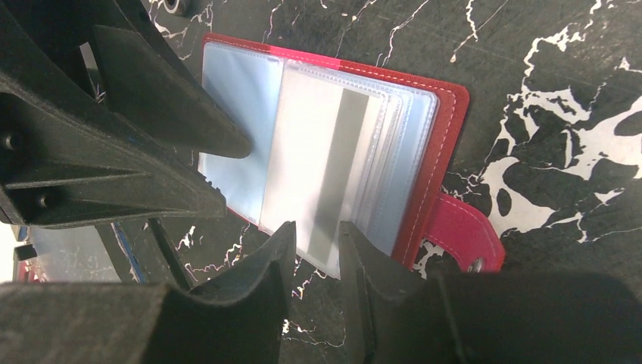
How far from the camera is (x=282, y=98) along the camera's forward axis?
0.532 ft

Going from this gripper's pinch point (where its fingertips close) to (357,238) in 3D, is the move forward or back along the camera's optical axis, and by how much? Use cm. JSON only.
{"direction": "back", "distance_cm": 3.3}

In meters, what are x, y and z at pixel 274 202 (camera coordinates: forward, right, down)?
(0.178, -0.026, 0.009)

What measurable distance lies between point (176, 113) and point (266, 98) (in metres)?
0.05

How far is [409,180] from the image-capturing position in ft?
0.43

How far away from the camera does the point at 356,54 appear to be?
145mm

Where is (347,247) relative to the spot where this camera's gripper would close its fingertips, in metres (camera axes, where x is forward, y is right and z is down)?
(-0.040, 0.011, 0.002)

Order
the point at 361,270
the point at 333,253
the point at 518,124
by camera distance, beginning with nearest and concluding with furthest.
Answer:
the point at 361,270 < the point at 518,124 < the point at 333,253

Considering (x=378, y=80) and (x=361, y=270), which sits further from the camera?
(x=378, y=80)

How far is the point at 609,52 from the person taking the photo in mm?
95

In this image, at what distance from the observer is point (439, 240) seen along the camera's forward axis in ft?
0.44

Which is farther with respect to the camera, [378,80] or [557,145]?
[378,80]

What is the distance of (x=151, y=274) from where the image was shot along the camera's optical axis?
333 millimetres

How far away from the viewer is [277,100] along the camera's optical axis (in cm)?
16.5

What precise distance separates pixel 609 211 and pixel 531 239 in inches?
0.94

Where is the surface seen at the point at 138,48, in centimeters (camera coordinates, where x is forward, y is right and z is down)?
(14.9, -8.4, -6.2)

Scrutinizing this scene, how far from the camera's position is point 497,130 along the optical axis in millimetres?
117

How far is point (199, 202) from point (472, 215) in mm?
115

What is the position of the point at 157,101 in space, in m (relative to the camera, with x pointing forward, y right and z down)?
(0.165, -0.083, -0.042)

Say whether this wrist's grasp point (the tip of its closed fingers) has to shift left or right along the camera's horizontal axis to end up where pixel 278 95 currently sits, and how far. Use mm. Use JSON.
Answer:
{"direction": "left", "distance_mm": 19}

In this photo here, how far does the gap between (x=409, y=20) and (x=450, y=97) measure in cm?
3.6

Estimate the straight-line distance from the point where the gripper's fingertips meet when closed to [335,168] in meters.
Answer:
0.03

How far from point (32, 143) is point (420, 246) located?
16.3cm

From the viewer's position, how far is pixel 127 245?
0.35 meters

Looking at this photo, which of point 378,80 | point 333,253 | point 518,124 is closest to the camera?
point 518,124

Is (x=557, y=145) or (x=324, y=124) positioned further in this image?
(x=324, y=124)

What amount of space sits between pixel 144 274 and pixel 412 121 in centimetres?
33.2
